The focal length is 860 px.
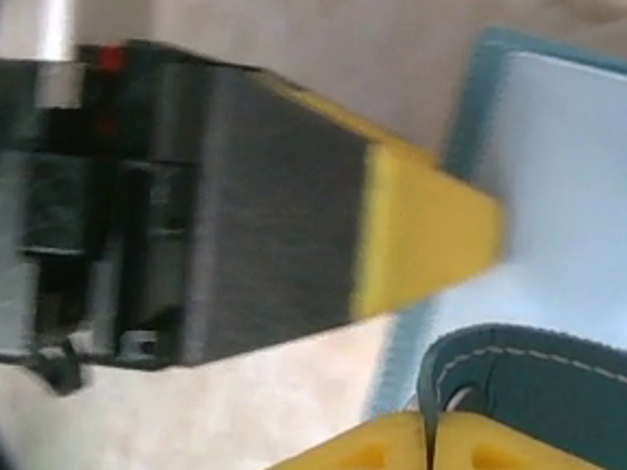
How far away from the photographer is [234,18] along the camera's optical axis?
353 millimetres

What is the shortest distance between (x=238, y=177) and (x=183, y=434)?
19.8 cm

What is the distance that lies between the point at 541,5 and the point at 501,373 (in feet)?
0.481

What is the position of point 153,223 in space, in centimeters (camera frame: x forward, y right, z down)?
(17.9, -3.2, -0.3)

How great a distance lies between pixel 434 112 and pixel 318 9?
0.256 ft

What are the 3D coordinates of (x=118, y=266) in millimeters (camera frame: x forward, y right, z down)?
(180, -38, 6)

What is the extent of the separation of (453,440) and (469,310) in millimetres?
136

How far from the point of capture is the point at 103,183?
17.5 cm

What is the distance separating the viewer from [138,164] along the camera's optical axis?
0.179 meters

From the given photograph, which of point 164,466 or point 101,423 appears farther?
point 101,423

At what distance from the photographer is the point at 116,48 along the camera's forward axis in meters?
0.187

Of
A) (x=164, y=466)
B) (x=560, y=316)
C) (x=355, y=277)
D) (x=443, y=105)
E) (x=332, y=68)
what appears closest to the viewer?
(x=355, y=277)

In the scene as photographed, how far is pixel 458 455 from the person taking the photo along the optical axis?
0.081 m

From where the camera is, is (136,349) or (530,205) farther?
(530,205)

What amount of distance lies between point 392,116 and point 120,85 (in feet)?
0.342

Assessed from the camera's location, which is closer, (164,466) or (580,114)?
(580,114)

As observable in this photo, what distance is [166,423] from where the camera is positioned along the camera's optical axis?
35.7 centimetres

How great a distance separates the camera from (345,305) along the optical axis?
6.77 inches

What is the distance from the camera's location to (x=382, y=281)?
17.1 centimetres

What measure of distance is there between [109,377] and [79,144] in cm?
23.6

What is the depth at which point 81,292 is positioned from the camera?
186mm

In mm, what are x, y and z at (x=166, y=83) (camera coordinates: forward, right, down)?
(172, -29, -30)

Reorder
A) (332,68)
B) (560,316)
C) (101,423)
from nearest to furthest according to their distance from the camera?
(560,316), (332,68), (101,423)
